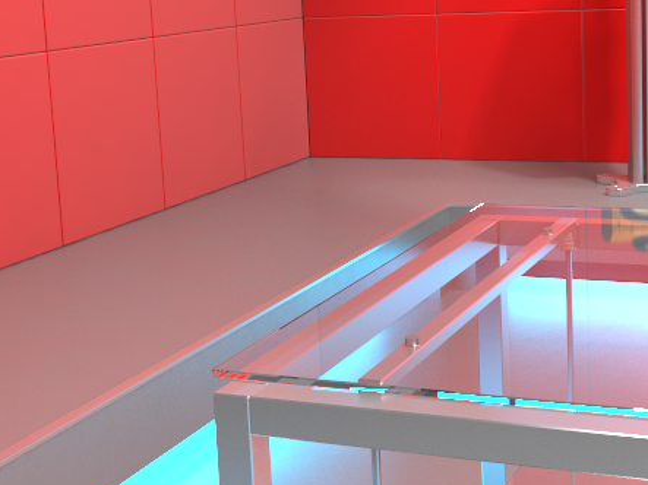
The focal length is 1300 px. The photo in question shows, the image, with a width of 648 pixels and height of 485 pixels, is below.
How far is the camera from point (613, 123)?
419 centimetres

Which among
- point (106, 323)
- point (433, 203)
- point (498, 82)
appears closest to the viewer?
point (106, 323)

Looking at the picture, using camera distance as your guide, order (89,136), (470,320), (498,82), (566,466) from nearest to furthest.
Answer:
(566,466) < (470,320) < (89,136) < (498,82)

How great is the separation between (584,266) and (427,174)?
317 cm

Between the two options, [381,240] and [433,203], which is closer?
[381,240]

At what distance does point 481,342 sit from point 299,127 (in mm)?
3783

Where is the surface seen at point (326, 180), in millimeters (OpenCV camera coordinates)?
(10, -200, 4155)

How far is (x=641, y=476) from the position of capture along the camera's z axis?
0.70m

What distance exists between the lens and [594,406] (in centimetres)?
71

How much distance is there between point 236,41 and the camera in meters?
4.13

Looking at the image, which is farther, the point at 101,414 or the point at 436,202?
the point at 436,202

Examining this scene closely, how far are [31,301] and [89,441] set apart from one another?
0.78 m

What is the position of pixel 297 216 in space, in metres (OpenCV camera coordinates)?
(-0.07, -0.07, 3.58)

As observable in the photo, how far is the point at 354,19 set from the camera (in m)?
4.49

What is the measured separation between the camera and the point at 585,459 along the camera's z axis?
72cm

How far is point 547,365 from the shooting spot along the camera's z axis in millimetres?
777

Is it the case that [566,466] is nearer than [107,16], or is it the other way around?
[566,466]

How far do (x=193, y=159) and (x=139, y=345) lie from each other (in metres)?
1.55

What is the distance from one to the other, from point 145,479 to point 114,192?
126cm

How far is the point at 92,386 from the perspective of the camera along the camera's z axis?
2.21 m

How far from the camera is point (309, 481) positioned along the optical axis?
2403 millimetres

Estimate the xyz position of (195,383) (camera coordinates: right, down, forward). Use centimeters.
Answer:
(-23, 26, 239)

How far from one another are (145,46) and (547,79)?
1380 mm
